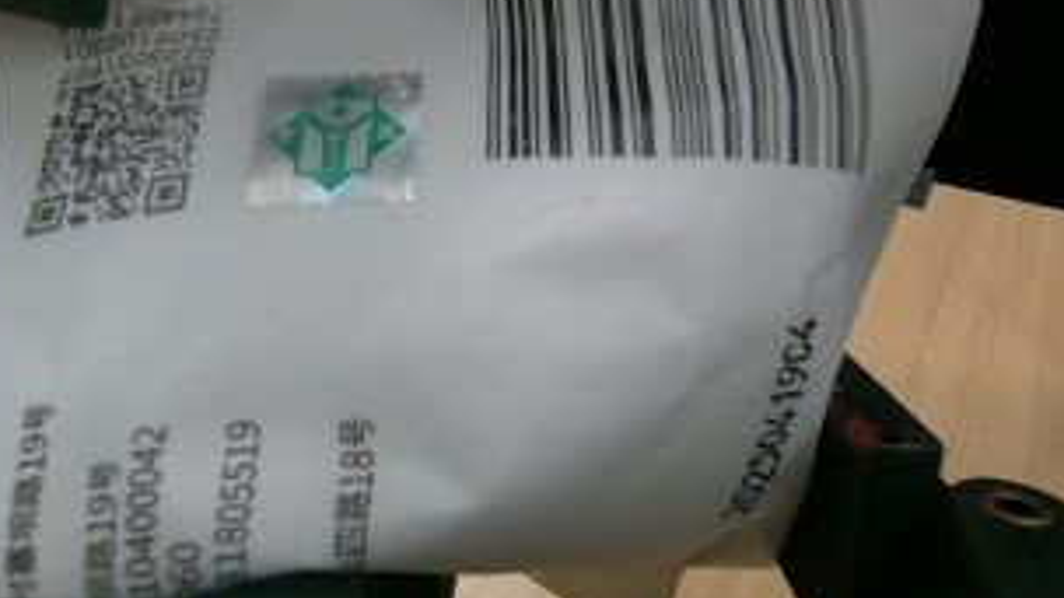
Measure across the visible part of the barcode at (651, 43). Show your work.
Real span ≈ 2.9 cm
Edge pixels: (488, 43), (862, 43)
Span in pixels = 862 − 488 = 374 px
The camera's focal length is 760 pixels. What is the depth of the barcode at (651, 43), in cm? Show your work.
Depth = focal length × real span ÷ span in pixels = 760 × 2.9 ÷ 374 = 5.9 cm
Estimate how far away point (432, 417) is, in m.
0.055
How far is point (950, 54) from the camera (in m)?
0.059
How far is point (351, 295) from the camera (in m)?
0.054
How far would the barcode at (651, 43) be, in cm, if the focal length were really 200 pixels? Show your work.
Depth = focal length × real span ÷ span in pixels = 200 × 2.9 ÷ 374 = 1.6 cm
